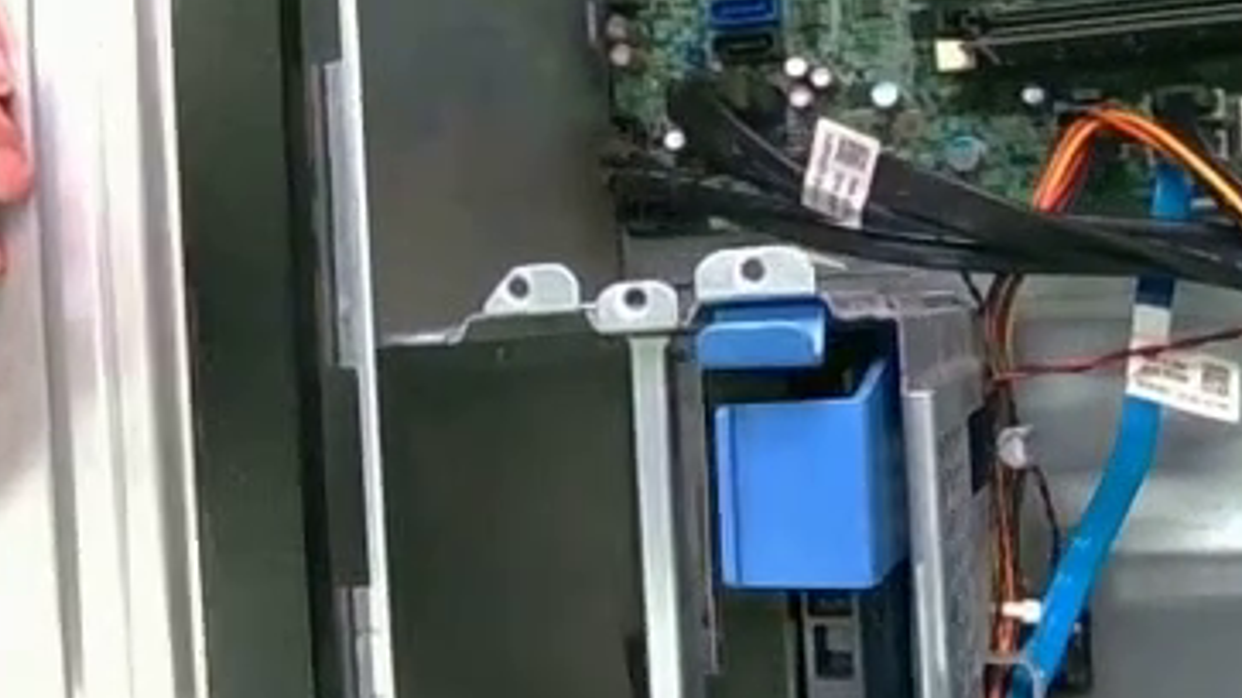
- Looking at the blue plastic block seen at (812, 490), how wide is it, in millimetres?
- 28 millimetres.
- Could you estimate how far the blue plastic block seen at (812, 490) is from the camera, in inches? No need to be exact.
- 7 inches.
